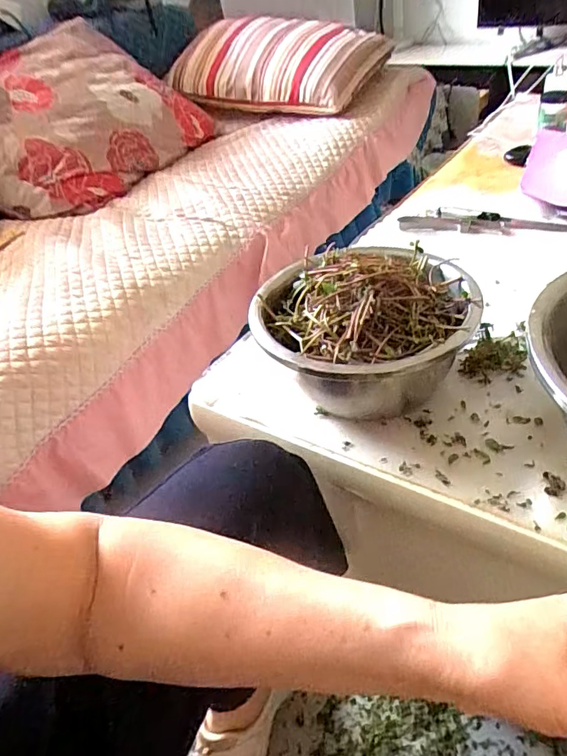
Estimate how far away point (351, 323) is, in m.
0.457
